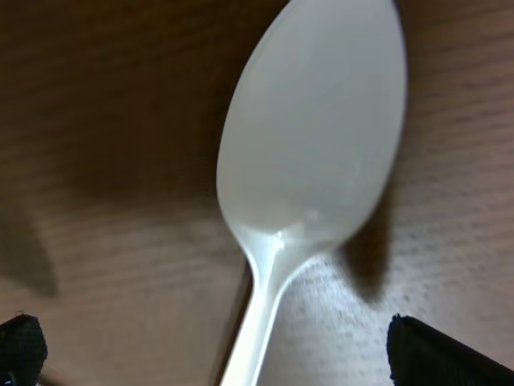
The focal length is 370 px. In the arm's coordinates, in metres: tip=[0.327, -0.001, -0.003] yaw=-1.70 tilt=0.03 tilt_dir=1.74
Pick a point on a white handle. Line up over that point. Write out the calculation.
White handle: at (242, 371)
Where the gripper would land: (208, 309)
Gap right in the picture ≈ 0.011 m
Gap up in the picture ≈ -0.026 m
Picture right, in the arm's axes = (cos(yaw), sin(yaw)) = (cos(-1.70), sin(-1.70)) = (-0.129, -0.992)
Picture up, in the arm's axes = (-sin(yaw), cos(yaw)) = (0.992, -0.129)
Move = gap right × picture right + gap up × picture up = 0.011 × (-0.129, -0.992) + (-0.026) × (0.992, -0.129) = (-0.027, -0.008) m
Goal = tip + move = (0.327, -0.001) + (-0.027, -0.008) = (0.300, -0.009) m
Length of the move = √((-0.027)² + (-0.008)²) = 0.028 m
Lined up before moving (within 0.02 m)? 0.028 ≥ 0.02, so no
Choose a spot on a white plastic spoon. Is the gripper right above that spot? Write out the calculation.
White plastic spoon: at (311, 140)
Where the gripper would land: (208, 309)
Gap right in the picture ≈ 0.022 m
Gap up in the picture ≈ 0.049 m
Picture right, in the arm's axes = (cos(yaw), sin(yaw)) = (cos(-1.70), sin(-1.70)) = (-0.129, -0.992)
Picture up, in the arm's axes = (-sin(yaw), cos(yaw)) = (0.992, -0.129)
Move = gap right × picture right + gap up × picture up = 0.022 × (-0.129, -0.992) + 0.049 × (0.992, -0.129) = (0.046, -0.028) m
Goal = tip + move = (0.327, -0.001) + (0.046, -0.028) = (0.373, -0.029) m
Length of the move = √(0.046² + (-0.028)²) = 0.054 m
Lined up (within 0.02 m)? 0.054 ≥ 0.02, so no
